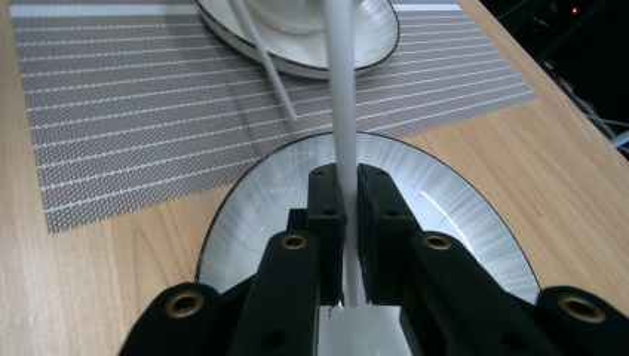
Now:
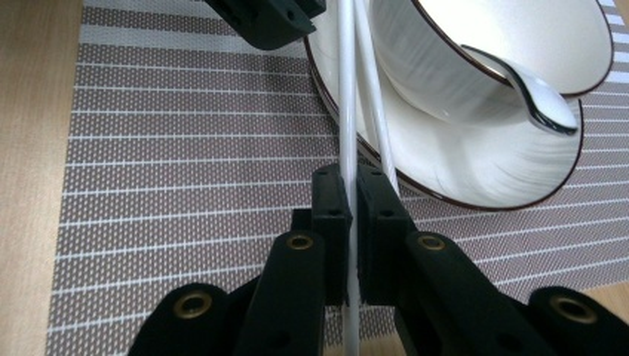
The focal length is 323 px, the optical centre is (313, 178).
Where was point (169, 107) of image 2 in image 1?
[98, 51]
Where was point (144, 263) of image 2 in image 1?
[104, 144]
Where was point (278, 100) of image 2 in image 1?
[181, 40]
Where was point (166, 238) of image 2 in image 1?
[117, 128]
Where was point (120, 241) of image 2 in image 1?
[82, 133]
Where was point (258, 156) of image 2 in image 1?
[174, 74]
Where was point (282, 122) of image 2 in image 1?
[187, 53]
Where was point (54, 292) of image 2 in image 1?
[39, 168]
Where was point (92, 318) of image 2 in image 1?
[73, 179]
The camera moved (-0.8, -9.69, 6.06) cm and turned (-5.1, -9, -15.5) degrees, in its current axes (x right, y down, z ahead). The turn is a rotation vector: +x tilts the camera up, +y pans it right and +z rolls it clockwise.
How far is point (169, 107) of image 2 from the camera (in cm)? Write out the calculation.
Same point in image 1: (98, 51)
Lens distortion: small
With the camera's turn undone = (98, 51) rotated by (5.1, 9, 15.5) degrees = (199, -17)
Parallax in y = -17 − 107 = -124 px
Pixels from centre = -17 − 178 = -195 px
Depth = (focal length × move down − pixels from centre × move ahead) / parallax = (323 × (-9.69) − (-195) × 6.06) / (-124) = (-3129.87 − (-1181.7)) / (-124) = -1948.17 / (-124) = 15.7 cm
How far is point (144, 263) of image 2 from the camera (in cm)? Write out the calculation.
Same point in image 1: (104, 144)
Lens distortion: small
With the camera's turn undone = (104, 144) rotated by (5.1, 9, 15.5) degrees = (185, 74)
Parallax in y = 74 − 263 = -189 px
Pixels from centre = 74 − 178 = -104 px
Depth = (focal length × move down − pixels from centre × move ahead) / parallax = (323 × (-9.69) − (-104) × 6.06) / (-189) = (-3129.87 − (-630.24)) / (-189) = -2499.63 / (-189) = 13.2 cm
